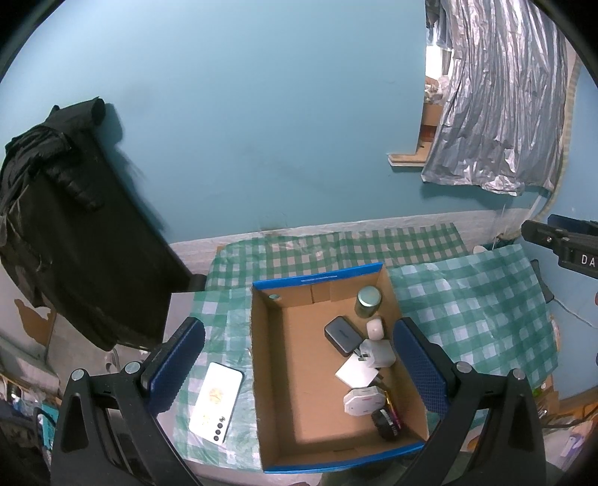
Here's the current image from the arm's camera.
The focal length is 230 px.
Input: Estimate how far the white charger seen at x=378, y=352 lies from the white square seen at x=357, y=375 in the physical scene. Answer in cm. Answer in a sentence.
Output: From the white square seen at x=357, y=375 to the white charger seen at x=378, y=352 it is 5.3 cm.
Input: Estimate how far the point at x=393, y=144 lies from the white phone seen at x=215, y=402 in the physical scene. Answer in cm. Answer in a sentence.
Output: From the white phone seen at x=215, y=402 to the point at x=393, y=144 it is 87.4 cm.
Input: Estimate how far the green-lidded jar seen at x=369, y=301 lies from the dark case seen at x=340, y=335 in the physical scene. Answer in cm. Answer in a sentence.
Output: From the dark case seen at x=340, y=335 to the green-lidded jar seen at x=369, y=301 it is 7.9 cm.
Input: Estimate how far the point at x=394, y=189 lies from the cardboard box seen at x=299, y=381 in the physical scene. Answer in cm. Answer in a sentence.
Output: From the cardboard box seen at x=299, y=381 to the point at x=394, y=189 it is 76.7 cm.
Input: Estimate how far the point at x=246, y=108 lies from the point at x=240, y=252 in the physical scene. Answer in cm. Answer in a sentence.
Output: From the point at x=240, y=252 to the point at x=246, y=108 it is 61.5 cm.
Input: Estimate how far the point at x=179, y=344 lies from the point at x=377, y=159 in the physical scene. Answer in cm. Answer in a sentence.
Output: From the point at x=377, y=159 to the point at x=179, y=344 it is 80.8 cm.
Input: Give the depth of the white charger seen at x=378, y=352 relative to the camera. Answer in cm. Answer in a sentence.
Output: From where the picture was taken, the white charger seen at x=378, y=352 is about 33.9 cm away.
Input: Estimate depth: the point at x=394, y=189. Answer in cm. Answer in a sentence.
Output: The camera sees the point at x=394, y=189 at a depth of 83.0 cm.
